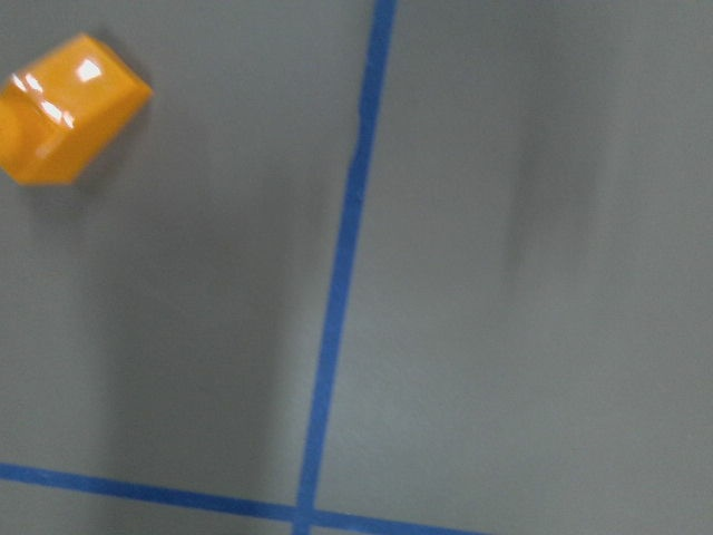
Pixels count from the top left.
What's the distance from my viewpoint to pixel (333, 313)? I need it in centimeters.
Close to 26.0 centimeters.
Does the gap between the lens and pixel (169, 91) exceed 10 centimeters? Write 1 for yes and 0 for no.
1
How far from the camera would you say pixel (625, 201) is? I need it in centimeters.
Looks like 24.9 centimeters.
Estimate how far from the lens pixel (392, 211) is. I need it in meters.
Pixel (392, 211) sits about 0.251 meters away.
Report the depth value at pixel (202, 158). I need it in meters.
I'd estimate 0.249 meters.
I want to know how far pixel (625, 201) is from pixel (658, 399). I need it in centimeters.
Roughly 10.5 centimeters.
